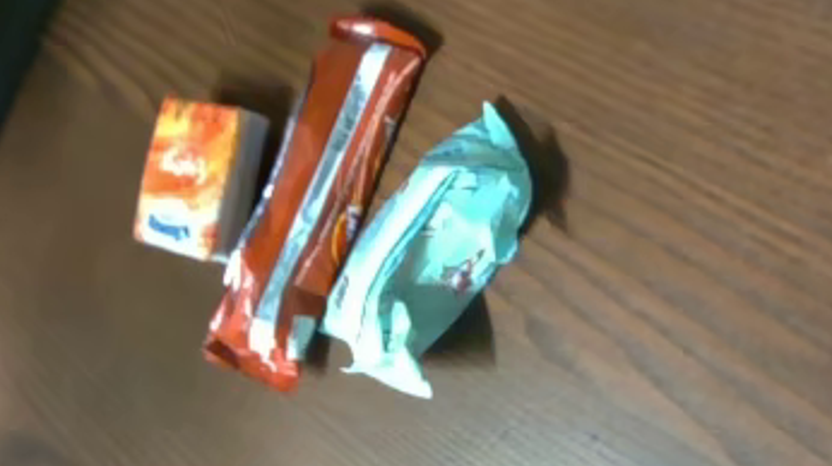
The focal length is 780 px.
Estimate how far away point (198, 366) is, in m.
0.393
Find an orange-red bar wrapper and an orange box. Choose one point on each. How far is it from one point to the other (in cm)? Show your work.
Orange-red bar wrapper: pixel (306, 219), depth ≈ 34.3 cm
Orange box: pixel (210, 135), depth ≈ 36.5 cm
Offset in the image plane ≈ 6.5 cm
Depth offset = 36.5 − 34.3 = 2.2 cm
Total distance = √(offset in the image plane² + depth offset²) = √(6.5² + 2.2²) = 6.9 cm
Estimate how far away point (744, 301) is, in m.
0.290
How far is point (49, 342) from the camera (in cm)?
44.0
